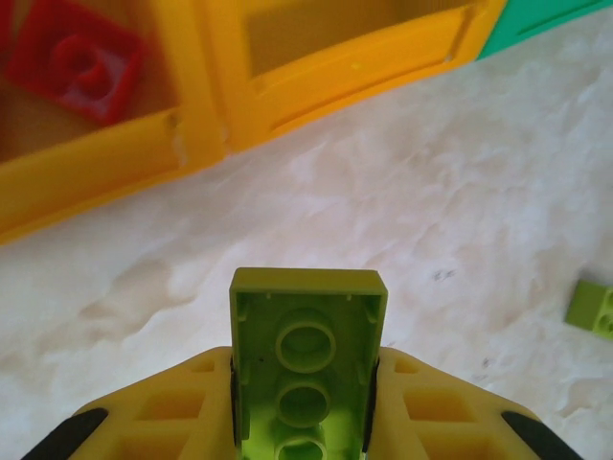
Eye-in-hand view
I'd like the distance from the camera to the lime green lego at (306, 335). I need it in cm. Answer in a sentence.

The lime green lego at (306, 335) lies at roughly 8.0 cm from the camera.

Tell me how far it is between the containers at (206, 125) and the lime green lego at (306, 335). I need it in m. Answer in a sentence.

As the crow flies, the containers at (206, 125) to the lime green lego at (306, 335) is 0.078 m.

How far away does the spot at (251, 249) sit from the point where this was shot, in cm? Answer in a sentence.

The distance from the camera to the spot at (251, 249) is 17.6 cm.

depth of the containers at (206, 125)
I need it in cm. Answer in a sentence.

From the viewpoint of this photo, the containers at (206, 125) is 12.3 cm away.

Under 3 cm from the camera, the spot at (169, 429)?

No.

